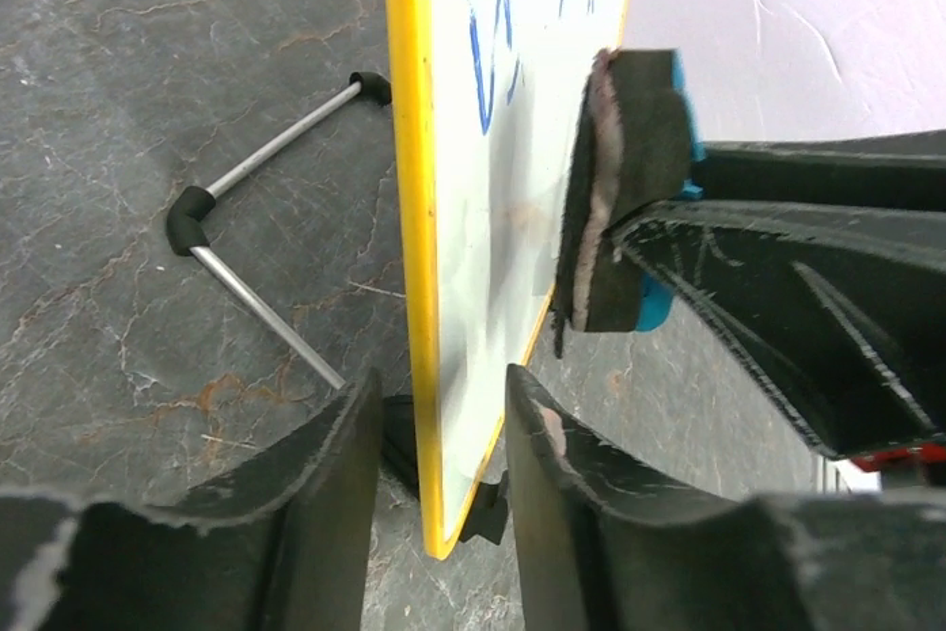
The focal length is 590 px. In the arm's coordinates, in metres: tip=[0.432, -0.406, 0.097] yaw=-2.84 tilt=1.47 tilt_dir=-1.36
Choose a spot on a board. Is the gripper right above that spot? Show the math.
Board: at (493, 40)
Going straight down, the gripper lands at: (441, 380)
Gap right in the picture: about -0.035 m (measured parallel to the ground, though from here the point appears right of the landing spot)
Gap up in the picture: about 0.046 m
Picture right, in the arm's axes = (cos(yaw), sin(yaw)) = (cos(-2.84), sin(-2.84)) = (-0.955, -0.297)
Picture up, in the arm's axes = (-sin(yaw), cos(yaw)) = (0.297, -0.955)
Move = gap right * picture right + gap up * picture up = -0.035 * (-0.955, -0.297) + 0.046 * (0.297, -0.955) = (0.047, -0.034) m
New position = tip + move = (0.432, -0.406) + (0.047, -0.034) = (0.479, -0.440) m
Distance to move = sqrt(0.047^2 + (-0.034)^2) = 0.058 m
Lined up (within 0.02 m)? 0.058 >= 0.02, so no
